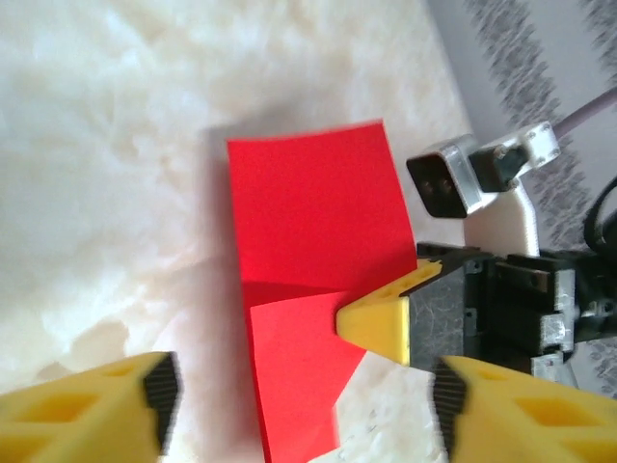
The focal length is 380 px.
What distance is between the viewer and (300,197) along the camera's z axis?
0.214 meters

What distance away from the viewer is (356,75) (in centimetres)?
38.7

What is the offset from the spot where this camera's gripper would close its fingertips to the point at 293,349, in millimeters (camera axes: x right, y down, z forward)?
(-5, 24, 98)

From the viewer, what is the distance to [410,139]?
0.438 m

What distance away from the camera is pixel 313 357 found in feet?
0.644

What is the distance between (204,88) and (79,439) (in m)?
0.235

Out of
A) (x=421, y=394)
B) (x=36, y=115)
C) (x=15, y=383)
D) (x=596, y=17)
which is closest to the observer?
(x=15, y=383)

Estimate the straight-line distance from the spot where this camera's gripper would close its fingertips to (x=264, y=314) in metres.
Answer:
0.095

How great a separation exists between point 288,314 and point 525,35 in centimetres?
63.0

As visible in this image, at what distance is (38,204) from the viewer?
171 millimetres

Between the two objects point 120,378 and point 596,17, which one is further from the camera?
point 596,17

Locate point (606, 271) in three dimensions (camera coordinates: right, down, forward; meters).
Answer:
(0.172, 0.021, 0.212)

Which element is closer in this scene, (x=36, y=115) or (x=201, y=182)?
(x=36, y=115)

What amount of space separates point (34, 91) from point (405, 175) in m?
0.332

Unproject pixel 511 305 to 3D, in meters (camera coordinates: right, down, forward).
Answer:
(0.105, 0.035, 0.189)

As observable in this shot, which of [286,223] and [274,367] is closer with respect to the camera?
[274,367]

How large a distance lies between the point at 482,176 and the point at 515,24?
54.6cm

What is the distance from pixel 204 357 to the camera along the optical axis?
20.9cm

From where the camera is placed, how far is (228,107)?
26.1 centimetres

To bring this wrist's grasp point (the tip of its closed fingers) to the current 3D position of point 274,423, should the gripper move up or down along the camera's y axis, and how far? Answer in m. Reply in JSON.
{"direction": "down", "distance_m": 0.060}

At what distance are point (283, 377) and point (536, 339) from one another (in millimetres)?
121

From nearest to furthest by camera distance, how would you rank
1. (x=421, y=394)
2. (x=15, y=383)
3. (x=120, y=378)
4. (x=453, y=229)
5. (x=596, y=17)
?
(x=120, y=378), (x=15, y=383), (x=421, y=394), (x=453, y=229), (x=596, y=17)

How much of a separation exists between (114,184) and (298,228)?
99mm

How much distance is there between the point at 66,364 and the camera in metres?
0.164

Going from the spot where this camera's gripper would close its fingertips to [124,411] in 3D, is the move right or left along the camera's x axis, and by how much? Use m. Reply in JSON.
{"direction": "left", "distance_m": 0.034}

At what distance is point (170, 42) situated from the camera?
0.786 ft

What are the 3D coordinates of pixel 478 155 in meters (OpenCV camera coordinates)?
(0.090, -0.040, 0.193)
